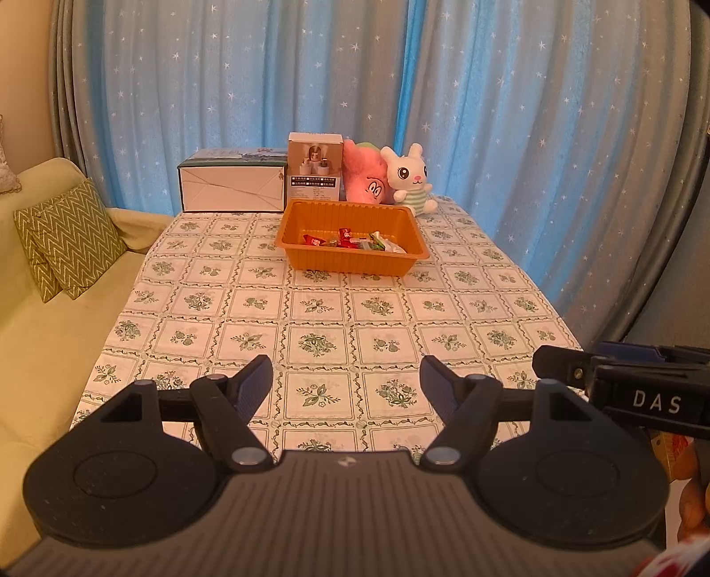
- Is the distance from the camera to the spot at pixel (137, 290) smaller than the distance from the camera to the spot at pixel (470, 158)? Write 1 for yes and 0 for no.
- 1
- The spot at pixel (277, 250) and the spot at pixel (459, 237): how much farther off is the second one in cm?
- 11.7 centimeters
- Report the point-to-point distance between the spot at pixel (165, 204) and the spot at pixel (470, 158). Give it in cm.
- 123.5 centimeters
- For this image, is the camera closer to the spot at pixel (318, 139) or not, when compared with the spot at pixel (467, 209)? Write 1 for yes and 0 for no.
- 1
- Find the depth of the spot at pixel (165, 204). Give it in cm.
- 126.3 centimeters
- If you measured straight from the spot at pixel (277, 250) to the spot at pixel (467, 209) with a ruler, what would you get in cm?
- 74.7 centimeters
